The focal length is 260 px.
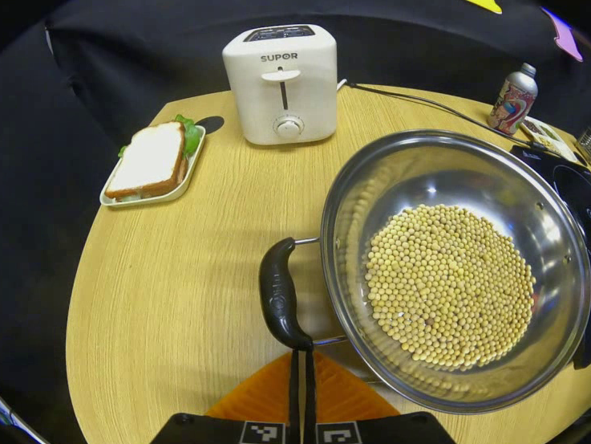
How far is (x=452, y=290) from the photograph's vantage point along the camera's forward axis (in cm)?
19.7

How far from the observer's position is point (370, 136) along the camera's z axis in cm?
33.0

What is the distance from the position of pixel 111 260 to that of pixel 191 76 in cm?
46.0

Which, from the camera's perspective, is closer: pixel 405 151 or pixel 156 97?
pixel 405 151

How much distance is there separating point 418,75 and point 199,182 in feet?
1.694

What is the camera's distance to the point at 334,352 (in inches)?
6.87

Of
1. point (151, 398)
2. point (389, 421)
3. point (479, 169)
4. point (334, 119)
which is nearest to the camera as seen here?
point (389, 421)

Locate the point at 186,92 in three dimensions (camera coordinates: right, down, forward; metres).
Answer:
(-0.246, -0.337, 0.477)

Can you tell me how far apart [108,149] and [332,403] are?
0.724 meters

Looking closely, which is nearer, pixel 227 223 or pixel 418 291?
pixel 418 291

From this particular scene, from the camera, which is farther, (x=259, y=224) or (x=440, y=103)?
(x=440, y=103)

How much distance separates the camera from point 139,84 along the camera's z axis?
432 millimetres

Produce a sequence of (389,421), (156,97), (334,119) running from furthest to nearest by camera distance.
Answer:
(156,97), (334,119), (389,421)

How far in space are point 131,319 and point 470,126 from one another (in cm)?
57.9

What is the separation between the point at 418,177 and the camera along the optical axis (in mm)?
238

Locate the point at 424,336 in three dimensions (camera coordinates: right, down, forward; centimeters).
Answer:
(10.8, 10.5, 17.4)

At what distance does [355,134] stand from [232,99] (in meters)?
0.249

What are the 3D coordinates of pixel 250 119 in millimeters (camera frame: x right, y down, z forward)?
(-53, -138, 278)

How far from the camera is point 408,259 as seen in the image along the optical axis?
221 millimetres

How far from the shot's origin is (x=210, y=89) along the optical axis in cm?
47.6

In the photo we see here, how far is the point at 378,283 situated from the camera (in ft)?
0.688

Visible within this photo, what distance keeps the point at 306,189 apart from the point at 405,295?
0.521 ft

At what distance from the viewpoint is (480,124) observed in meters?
0.353
